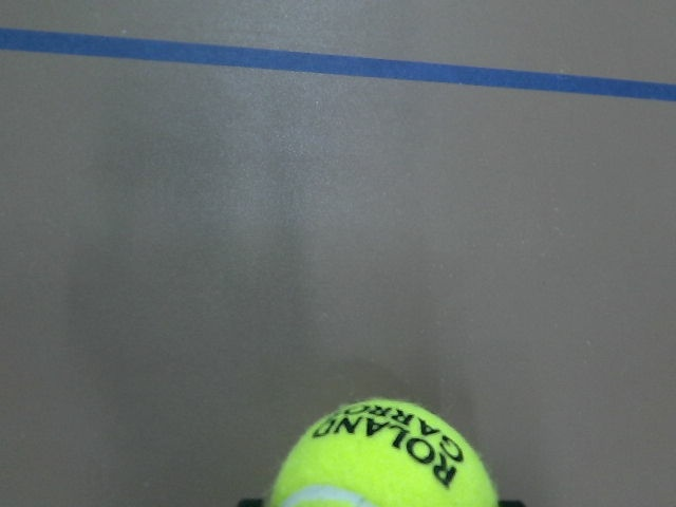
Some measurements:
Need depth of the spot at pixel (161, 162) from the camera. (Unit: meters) approximately 0.200 meters
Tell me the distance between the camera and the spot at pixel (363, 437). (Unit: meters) approximately 0.132 meters
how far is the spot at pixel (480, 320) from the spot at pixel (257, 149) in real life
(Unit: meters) approximately 0.119 meters
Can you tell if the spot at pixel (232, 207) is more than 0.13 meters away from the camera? yep
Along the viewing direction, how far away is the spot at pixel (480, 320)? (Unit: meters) approximately 0.207 meters
